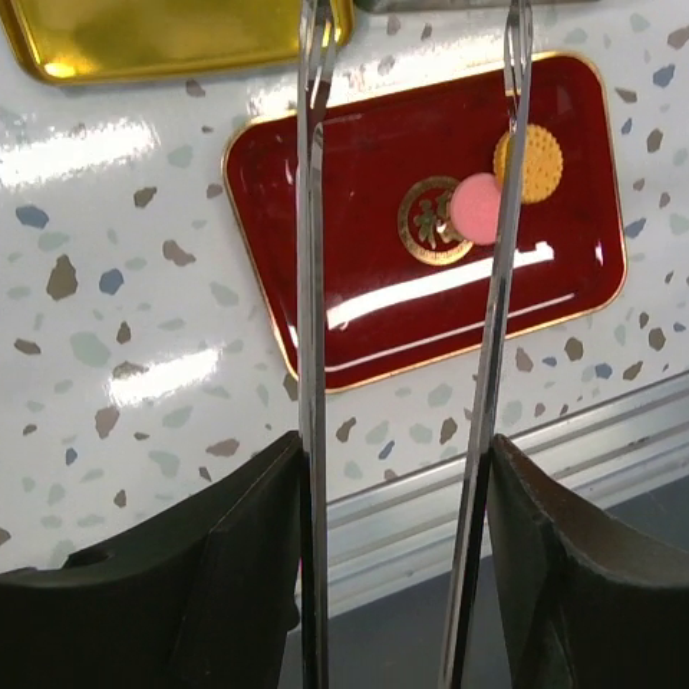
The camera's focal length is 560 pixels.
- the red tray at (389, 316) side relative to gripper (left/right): Left.
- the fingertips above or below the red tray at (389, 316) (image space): Below.
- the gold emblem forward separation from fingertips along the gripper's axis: 22 centimeters.
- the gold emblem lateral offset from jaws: 1 centimeter to the right.
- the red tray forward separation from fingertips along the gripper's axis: 18 centimeters.
